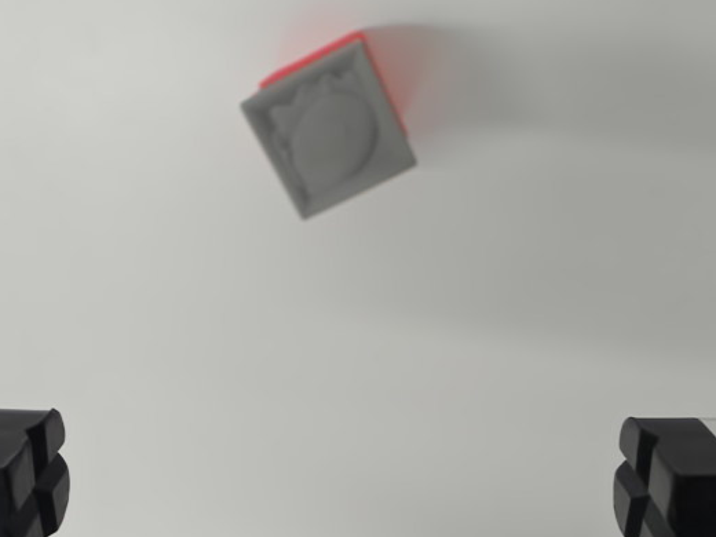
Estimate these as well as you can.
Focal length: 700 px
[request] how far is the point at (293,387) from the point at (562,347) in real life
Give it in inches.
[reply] 6.6
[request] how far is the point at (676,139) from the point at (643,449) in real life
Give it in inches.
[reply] 12.7
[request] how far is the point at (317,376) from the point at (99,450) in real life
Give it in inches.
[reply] 5.9
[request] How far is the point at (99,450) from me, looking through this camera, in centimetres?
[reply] 45.1
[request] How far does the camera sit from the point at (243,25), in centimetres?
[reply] 36.6
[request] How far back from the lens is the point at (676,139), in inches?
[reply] 15.2
